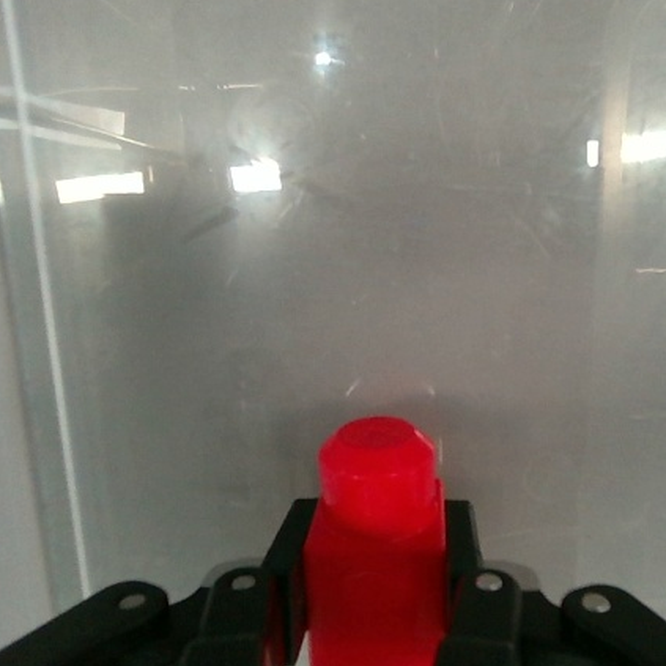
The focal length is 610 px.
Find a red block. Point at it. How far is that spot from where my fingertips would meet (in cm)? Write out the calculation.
Where the fingertips would meet: at (380, 560), depth ≈ 16.4 cm
Red block: at (373, 558), depth ≈ 12.8 cm
Forward = object depth − fingertip depth = 12.8 − 16.4 = -3.6 cm
Right of the fingertips ≈ 0.1 cm
Down from the fingertips ≈ -1.4 cm
Total distance = √(forward² + right² + down²) = √((-3.6)² + 0.1² + (-1.4)²) = 3.9 cm
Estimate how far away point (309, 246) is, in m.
0.147
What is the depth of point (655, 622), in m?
0.104
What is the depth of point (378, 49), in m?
0.136
